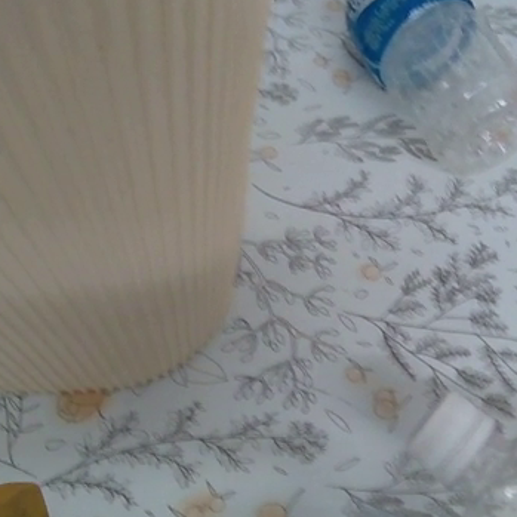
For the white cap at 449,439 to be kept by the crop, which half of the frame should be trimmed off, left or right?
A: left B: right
A
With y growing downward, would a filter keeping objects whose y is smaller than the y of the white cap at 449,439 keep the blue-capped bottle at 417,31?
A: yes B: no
A
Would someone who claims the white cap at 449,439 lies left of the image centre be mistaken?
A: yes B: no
A
